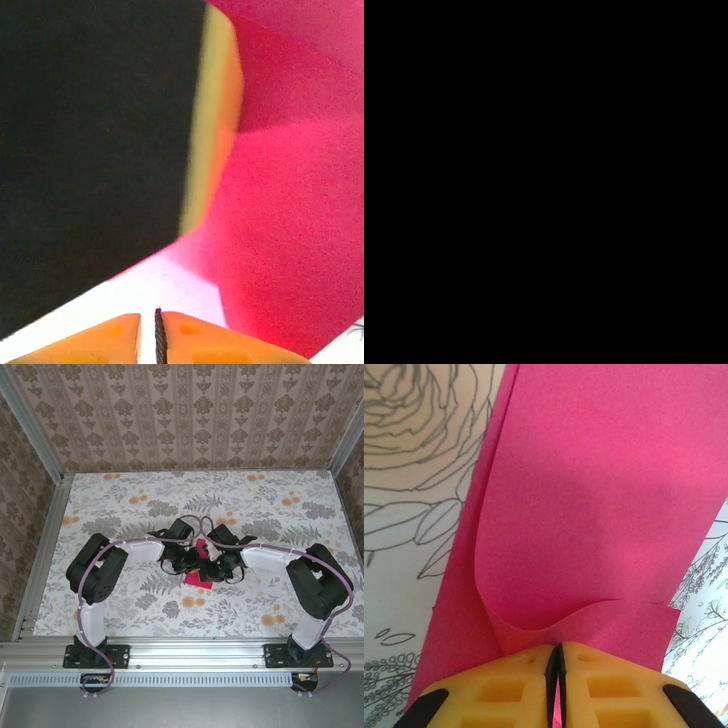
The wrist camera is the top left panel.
The paper at pixel 309,201 sits 90 mm from the camera.
From the viewpoint, pixel 194,233 is farther than pixel 2,298 by approximately 61 mm.
From where the picture was taken, pixel 274,47 is about 84 mm away.
Of the pair pixel 94,203 and pixel 265,80, the one farther out is pixel 265,80.
Relative to the camera, pixel 4,355 sits at a depth of 183 mm.
Pixel 219,32 is at a depth of 51 mm.
The direct distance between the paper at pixel 309,201 and pixel 274,47 works out to 37 mm.
